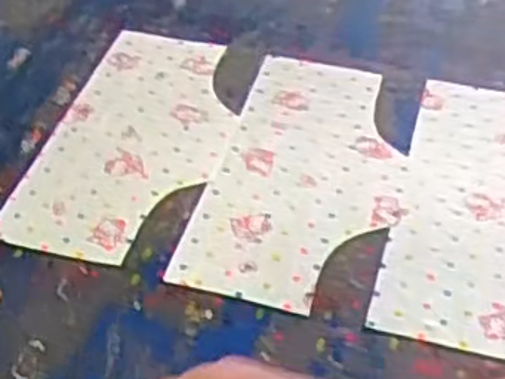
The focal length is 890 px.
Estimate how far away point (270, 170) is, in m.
0.74
